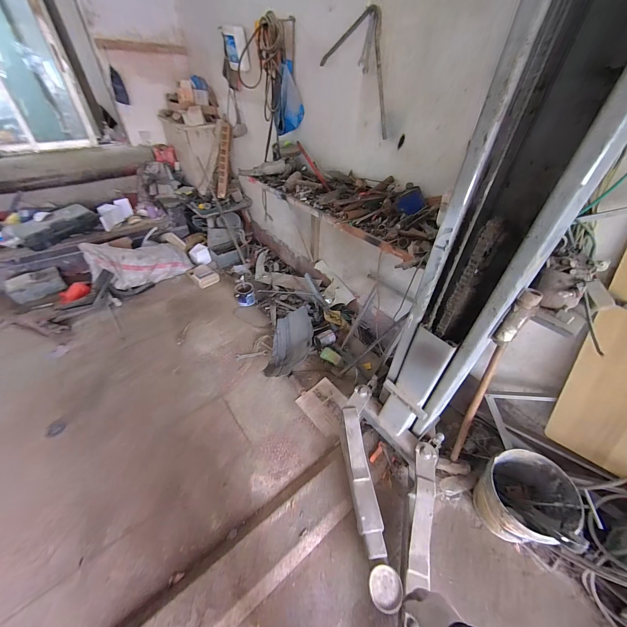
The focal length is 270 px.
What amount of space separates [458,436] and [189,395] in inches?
62.64

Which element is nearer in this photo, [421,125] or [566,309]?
[566,309]

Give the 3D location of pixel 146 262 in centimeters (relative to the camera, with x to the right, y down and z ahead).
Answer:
(-148.6, -44.9, 239.5)

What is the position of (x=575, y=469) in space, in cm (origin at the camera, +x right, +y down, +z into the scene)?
(117.0, 69.6, 120.2)

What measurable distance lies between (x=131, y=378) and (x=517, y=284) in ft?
7.05

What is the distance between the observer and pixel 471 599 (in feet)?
3.52

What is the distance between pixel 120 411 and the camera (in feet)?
5.49

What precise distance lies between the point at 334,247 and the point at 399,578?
1845 mm

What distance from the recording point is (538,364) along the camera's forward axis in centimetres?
122.2

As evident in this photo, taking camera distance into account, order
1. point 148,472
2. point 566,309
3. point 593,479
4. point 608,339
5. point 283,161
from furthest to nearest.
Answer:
point 283,161, point 148,472, point 593,479, point 608,339, point 566,309

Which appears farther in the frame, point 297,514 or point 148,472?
point 148,472

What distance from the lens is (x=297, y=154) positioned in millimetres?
1894

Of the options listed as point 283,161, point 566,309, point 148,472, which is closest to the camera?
point 566,309

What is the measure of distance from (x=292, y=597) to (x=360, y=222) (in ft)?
5.50

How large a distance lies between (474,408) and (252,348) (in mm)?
1443

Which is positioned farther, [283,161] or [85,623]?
[283,161]

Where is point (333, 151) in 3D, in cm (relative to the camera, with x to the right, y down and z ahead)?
(12.9, -103.5, 171.8)

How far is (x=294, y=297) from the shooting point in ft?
7.86

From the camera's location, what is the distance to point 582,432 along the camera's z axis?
3.629 ft

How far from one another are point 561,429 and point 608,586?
1.845 feet

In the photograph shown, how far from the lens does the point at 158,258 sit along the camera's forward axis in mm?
2428

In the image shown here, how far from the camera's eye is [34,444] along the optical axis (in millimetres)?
1496

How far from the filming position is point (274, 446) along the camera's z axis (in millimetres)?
1507
